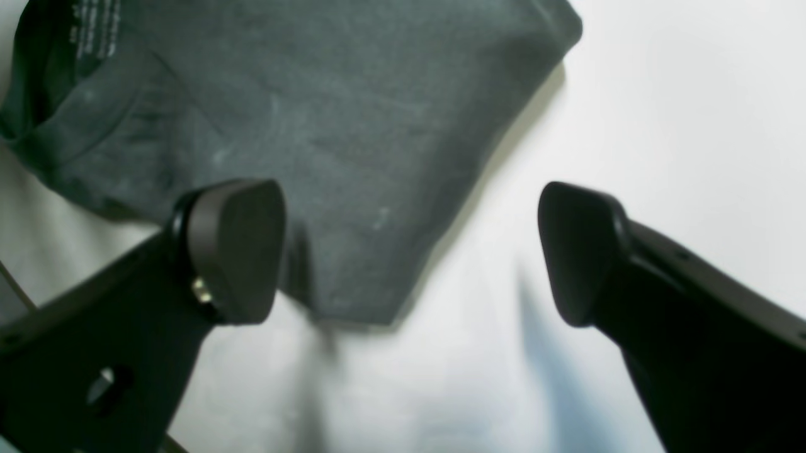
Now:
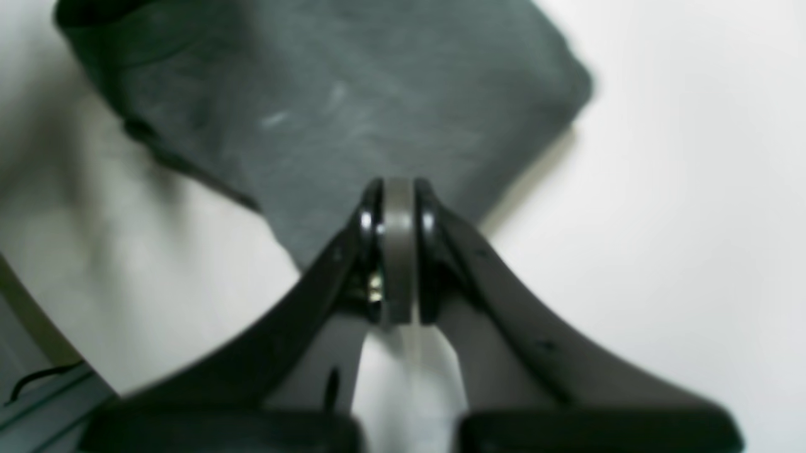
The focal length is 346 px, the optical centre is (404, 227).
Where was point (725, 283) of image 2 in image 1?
[734, 243]
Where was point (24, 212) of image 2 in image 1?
out of view
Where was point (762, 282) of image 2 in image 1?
[775, 242]
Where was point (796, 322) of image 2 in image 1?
out of view
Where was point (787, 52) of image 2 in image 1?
out of view
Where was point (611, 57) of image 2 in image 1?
out of view
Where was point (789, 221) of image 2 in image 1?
out of view
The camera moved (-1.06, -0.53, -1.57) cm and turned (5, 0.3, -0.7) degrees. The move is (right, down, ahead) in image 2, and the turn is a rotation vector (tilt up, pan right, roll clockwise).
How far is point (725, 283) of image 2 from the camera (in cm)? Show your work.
Match in image 1: (734, 243)
Lens distortion: small
Without the rotation = (734, 243) rotated by (-5, -0.3, 0.7) degrees = (733, 277)
Parallax in x = 733 - 725 = 8 px, too small to triangulate
Estimated depth ≈ 18.2 cm
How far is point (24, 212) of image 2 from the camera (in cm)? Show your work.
Match in image 1: out of view, so can't triangulate
Estimated depth ≈ 22.4 cm
